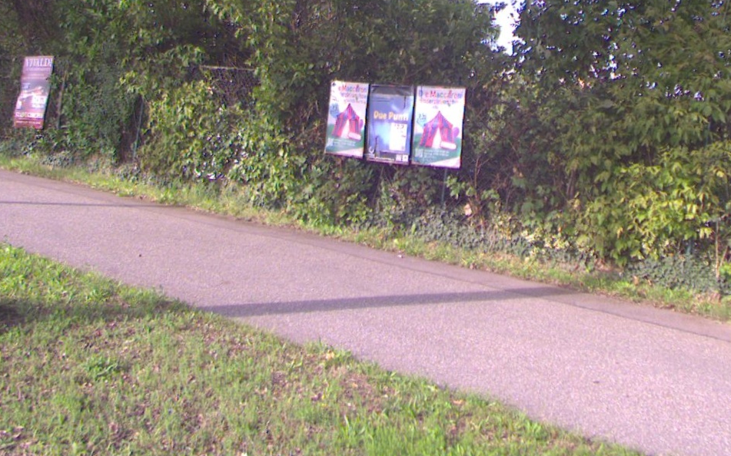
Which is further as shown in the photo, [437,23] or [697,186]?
[437,23]

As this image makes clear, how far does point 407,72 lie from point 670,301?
411cm

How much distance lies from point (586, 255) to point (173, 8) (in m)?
6.82

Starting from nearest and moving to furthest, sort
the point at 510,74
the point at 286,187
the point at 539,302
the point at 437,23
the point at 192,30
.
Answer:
the point at 539,302, the point at 510,74, the point at 437,23, the point at 286,187, the point at 192,30

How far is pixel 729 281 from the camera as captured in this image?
22.0ft

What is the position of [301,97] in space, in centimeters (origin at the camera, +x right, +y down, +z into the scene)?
(-78, -157, 937)

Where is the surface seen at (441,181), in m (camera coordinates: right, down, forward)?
(0.95, -0.56, 9.38)

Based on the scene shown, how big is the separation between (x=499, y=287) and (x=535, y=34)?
3.59 m

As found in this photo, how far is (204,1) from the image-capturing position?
439 inches

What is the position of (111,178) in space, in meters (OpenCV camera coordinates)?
(-3.76, -0.72, 11.51)

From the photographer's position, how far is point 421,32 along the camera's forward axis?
8955 millimetres

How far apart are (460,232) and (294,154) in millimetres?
2485

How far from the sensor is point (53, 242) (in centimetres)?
722

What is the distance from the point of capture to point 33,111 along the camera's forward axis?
12854 mm

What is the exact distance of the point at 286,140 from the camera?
371 inches

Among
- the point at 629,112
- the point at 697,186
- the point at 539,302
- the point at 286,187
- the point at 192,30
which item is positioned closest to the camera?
the point at 539,302

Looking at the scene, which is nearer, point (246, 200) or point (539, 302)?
point (539, 302)

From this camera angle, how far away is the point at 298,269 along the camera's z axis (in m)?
6.87

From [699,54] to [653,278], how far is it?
2.11 meters

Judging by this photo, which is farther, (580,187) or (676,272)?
(580,187)

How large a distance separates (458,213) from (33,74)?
837 centimetres

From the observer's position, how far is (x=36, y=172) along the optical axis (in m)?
12.1

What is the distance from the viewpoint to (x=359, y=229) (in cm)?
897
